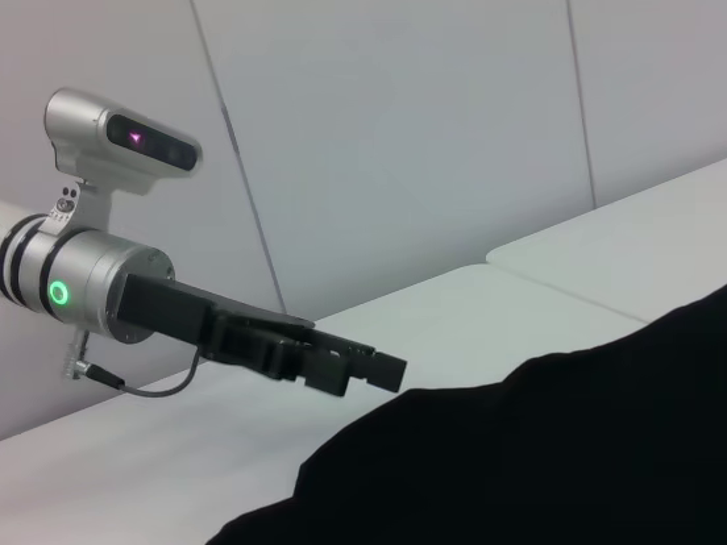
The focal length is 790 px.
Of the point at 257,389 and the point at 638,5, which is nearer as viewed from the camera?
the point at 257,389

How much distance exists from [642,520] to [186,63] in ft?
1.874

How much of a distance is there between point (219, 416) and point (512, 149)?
0.448 meters

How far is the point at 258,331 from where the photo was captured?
46.2cm

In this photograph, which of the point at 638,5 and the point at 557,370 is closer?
the point at 557,370

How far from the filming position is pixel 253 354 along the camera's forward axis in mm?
459

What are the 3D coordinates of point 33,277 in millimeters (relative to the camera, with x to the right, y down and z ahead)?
(-192, 3, 470)

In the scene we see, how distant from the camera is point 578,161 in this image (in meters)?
0.921

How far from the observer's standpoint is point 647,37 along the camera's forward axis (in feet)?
2.950

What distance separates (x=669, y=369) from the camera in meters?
0.539

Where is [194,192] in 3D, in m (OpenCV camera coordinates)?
(-0.169, -0.079, 0.799)

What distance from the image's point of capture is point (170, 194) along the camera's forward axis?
793mm

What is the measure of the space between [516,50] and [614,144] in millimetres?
169

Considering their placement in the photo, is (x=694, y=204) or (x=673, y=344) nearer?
(x=673, y=344)

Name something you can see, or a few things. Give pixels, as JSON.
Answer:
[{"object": "green ring light", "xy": [59, 292]}]

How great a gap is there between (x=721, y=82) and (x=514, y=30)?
27.9 cm

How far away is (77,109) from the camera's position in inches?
18.54

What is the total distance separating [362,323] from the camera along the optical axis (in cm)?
76.9
